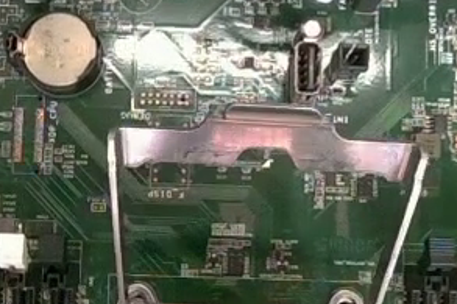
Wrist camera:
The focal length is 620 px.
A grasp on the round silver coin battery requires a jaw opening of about 2 centimetres.
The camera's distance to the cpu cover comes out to 17 centimetres.
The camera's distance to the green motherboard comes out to 17 centimetres.
